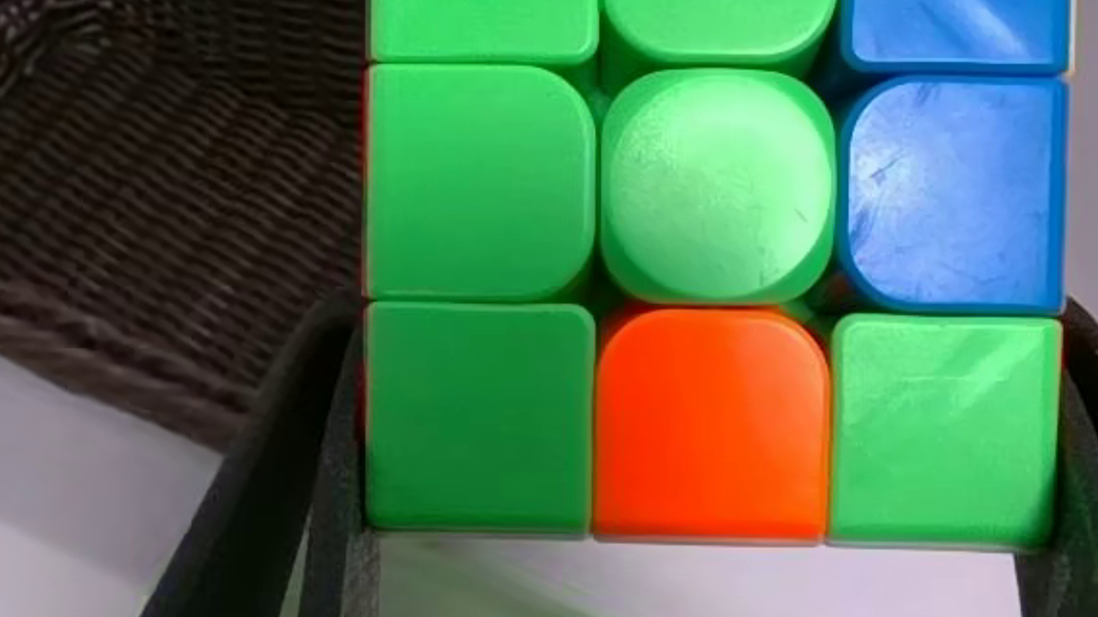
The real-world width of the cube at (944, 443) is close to 1.9 cm.
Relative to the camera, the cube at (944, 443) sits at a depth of 10.7 cm.
